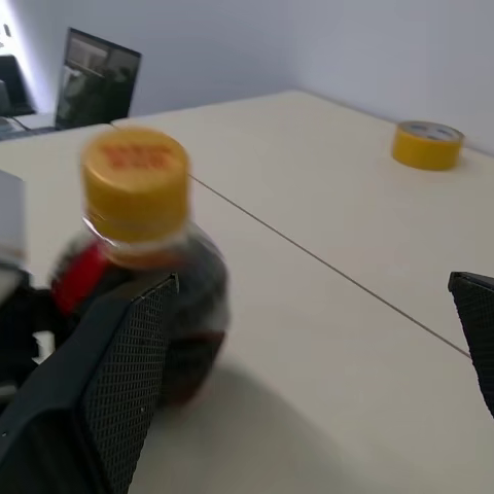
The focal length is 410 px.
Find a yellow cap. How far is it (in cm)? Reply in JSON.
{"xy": [135, 169], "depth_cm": 12.0}
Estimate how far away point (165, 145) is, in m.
0.13
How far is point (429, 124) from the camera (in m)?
0.55
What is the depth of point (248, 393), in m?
0.23
